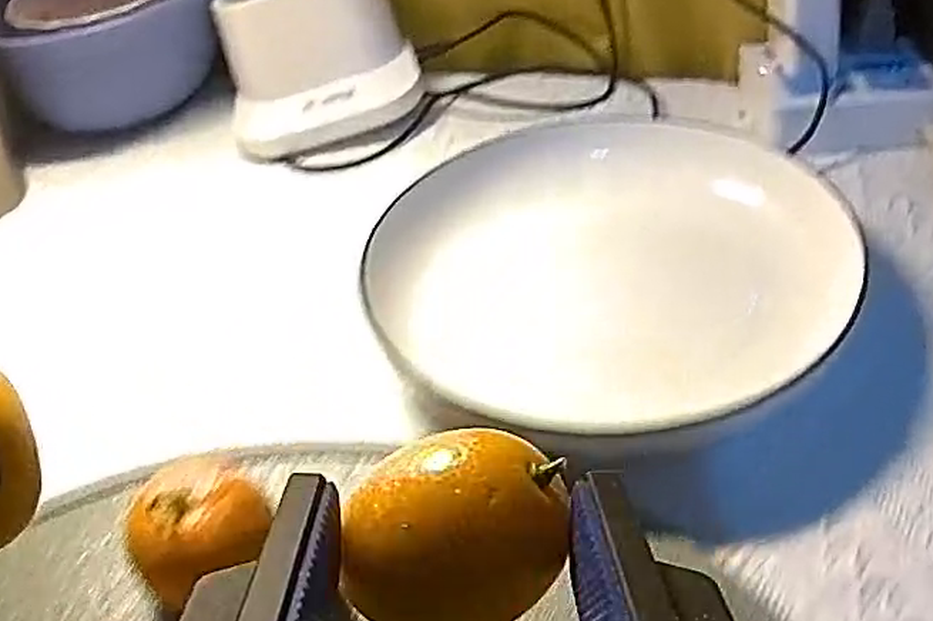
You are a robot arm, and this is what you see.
I'm about to grab the white plate seen at (x=594, y=277). How wide is it in mm? Roughly is fine. Say it as you would aloud. -> one hundred seventy-four millimetres
